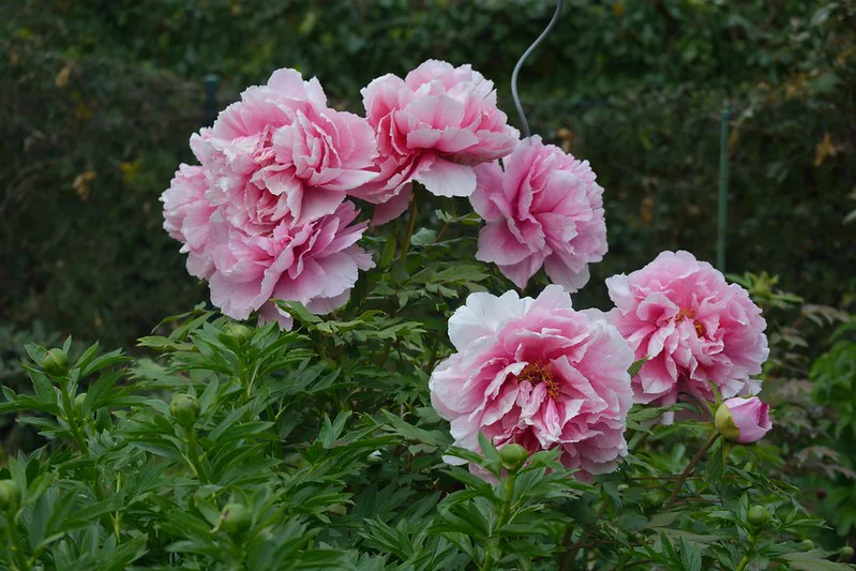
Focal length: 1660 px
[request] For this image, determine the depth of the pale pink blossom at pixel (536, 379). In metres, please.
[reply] Approx. 1.331 m
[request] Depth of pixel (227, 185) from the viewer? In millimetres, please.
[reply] Approx. 1436 mm
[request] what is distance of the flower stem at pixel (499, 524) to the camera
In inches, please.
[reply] Approx. 48.0 in
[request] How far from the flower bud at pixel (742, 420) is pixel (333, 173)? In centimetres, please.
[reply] Approx. 40.1 cm
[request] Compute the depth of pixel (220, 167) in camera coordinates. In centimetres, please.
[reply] Approx. 145.2 cm
